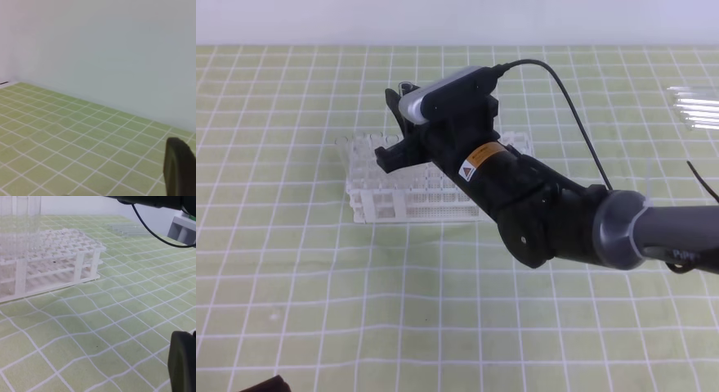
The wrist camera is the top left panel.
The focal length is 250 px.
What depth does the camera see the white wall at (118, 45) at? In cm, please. 60.0cm.
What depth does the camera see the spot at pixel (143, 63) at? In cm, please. 57.2cm.
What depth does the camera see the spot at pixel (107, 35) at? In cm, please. 60.9cm.
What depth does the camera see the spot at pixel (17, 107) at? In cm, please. 67.6cm.
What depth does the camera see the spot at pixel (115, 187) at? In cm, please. 37.7cm.
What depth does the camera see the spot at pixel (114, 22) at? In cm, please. 58.9cm.
